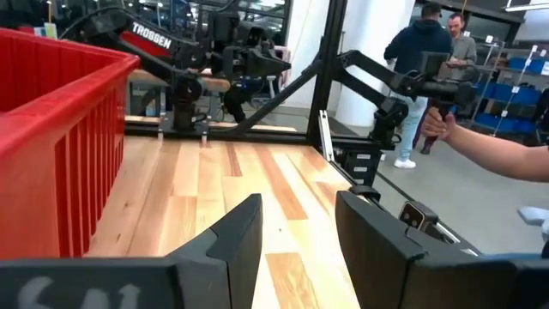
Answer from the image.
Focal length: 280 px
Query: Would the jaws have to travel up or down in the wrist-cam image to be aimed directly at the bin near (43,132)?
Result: up
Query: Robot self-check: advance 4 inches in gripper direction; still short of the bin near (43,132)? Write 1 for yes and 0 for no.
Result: 0
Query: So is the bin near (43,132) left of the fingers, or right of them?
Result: left
